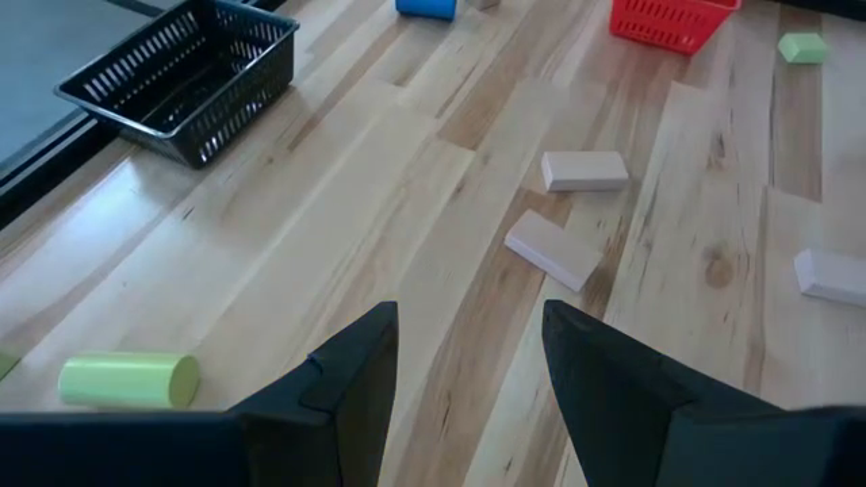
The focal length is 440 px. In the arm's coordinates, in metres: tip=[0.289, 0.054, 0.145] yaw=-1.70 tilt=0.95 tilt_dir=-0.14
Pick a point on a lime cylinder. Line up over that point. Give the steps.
Lime cylinder: at (129, 382)
Going straight down, the gripper lands at: (448, 445)
Gap right in the image ≈ -0.174 m
Gap up in the image ≈ 0.026 m
Image right, in the arm's axes = (cos(yaw), sin(yaw)) = (cos(-1.70), sin(-1.70)) = (-0.129, -0.992)
Image up, in the arm's axes = (-sin(yaw), cos(yaw)) = (0.992, -0.129)
Move = gap right × image right + gap up × image up = -0.174 × (-0.129, -0.992) + 0.026 × (0.992, -0.129) = (0.048, 0.169) m
New position = tip + move = (0.289, 0.054) + (0.048, 0.169) = (0.337, 0.223) m
Distance to move = √(0.048² + 0.169²) = 0.176 m
Lined up to begin with (within 0.02 m)? 0.176 ≥ 0.02, so no
